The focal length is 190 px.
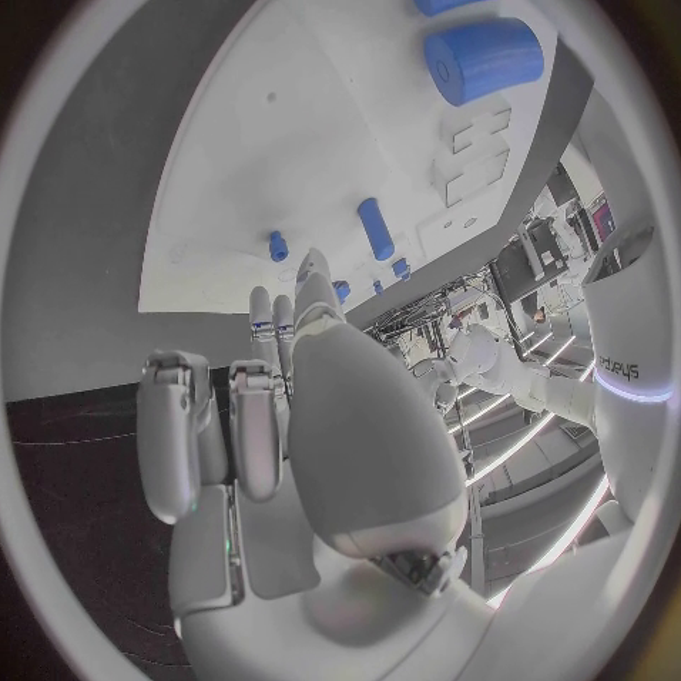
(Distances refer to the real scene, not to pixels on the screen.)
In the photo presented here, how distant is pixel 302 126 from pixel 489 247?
1.768 ft

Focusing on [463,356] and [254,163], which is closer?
[254,163]

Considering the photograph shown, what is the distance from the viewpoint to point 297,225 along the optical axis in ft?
0.476

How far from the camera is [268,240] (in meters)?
0.145

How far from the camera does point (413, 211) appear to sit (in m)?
0.179

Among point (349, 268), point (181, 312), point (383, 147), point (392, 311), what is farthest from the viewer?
point (392, 311)

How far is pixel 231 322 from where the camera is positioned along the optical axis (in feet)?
0.798

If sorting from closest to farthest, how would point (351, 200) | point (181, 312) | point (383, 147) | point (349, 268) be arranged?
point (383, 147), point (351, 200), point (181, 312), point (349, 268)

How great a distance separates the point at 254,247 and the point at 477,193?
0.251 m

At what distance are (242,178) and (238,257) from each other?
6.7 cm

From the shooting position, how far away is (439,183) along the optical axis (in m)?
0.136

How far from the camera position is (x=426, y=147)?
0.109 m

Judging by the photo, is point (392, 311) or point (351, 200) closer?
point (351, 200)

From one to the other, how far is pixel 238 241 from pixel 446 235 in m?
0.280

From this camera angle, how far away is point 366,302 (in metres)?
0.469

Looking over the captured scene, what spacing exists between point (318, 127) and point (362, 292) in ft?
0.978

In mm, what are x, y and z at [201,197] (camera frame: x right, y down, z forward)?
(-81, -68, 83)

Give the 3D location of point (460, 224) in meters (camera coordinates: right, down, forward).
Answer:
(0.177, -0.135, 0.230)

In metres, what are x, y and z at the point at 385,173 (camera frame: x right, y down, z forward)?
(0.035, -0.103, 0.124)

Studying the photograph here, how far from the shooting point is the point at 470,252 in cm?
39.9

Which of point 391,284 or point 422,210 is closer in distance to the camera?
point 422,210

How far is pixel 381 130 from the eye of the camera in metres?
0.091

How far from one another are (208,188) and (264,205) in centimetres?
4.0
